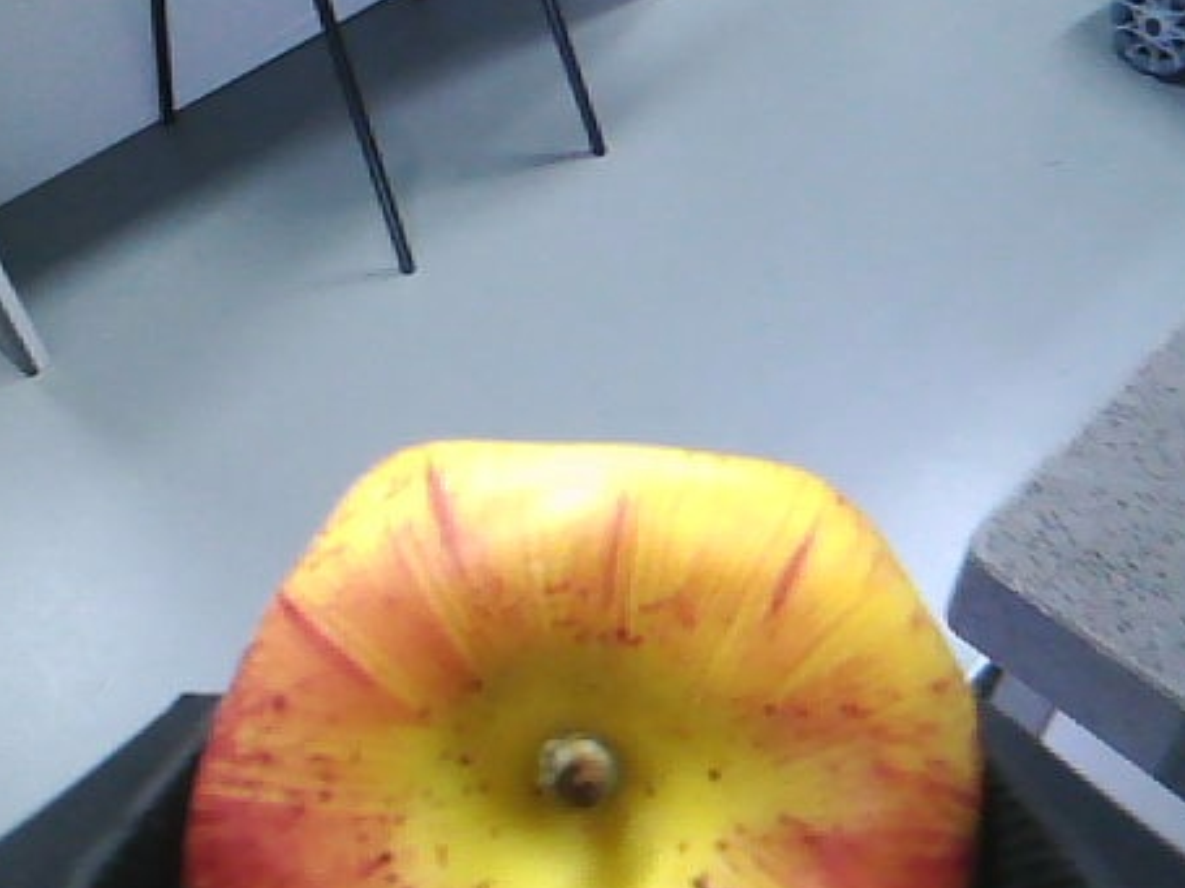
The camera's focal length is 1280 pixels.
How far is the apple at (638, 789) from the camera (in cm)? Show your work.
Actual size ~ 5.9 cm
Opposite edges: (196, 789), (977, 789)
Size in the image = 977 - 196 = 781 px
Depth = focal length * actual size / size in the image = 1280 * 5.9 / 781 = 9.7 cm
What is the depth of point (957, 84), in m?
1.916
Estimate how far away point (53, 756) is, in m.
1.282
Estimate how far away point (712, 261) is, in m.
1.692
